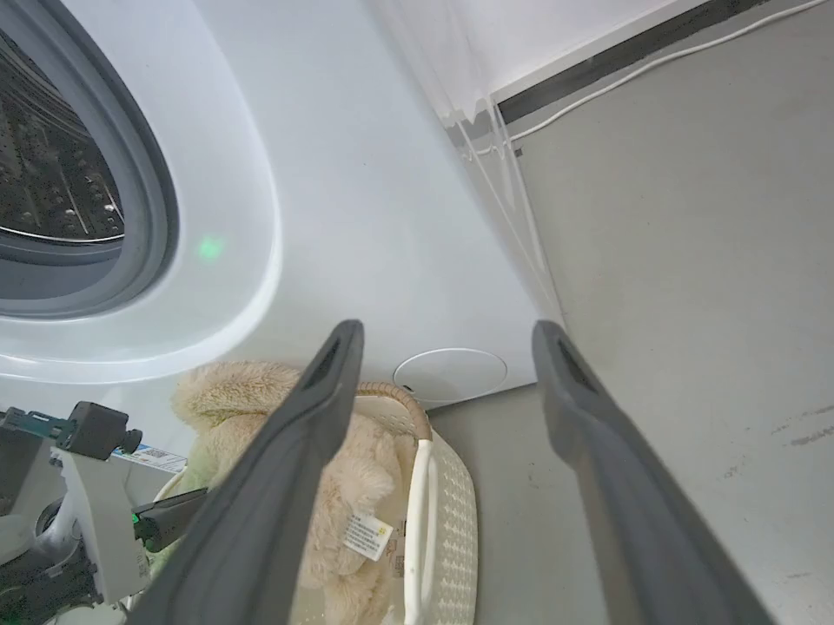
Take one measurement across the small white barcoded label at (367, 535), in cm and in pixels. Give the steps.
Actual size ≈ 3.7 cm
Edge pixels: (348, 526), (386, 545)
Size in the image = √((386 - 348)² + (545 - 526)²) = 42 px
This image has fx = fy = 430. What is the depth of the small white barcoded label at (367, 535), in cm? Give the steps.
Distance from the camera = focal length · actual size / size in the image = 430 · 3.7 / 42 = 37.9 cm
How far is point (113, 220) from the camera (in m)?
0.447
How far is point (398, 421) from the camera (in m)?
0.391
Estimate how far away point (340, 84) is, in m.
0.197
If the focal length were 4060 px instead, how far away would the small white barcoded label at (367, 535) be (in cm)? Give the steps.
Distance from the camera = focal length · actual size / size in the image = 4060 · 3.7 / 42 = 357.7 cm
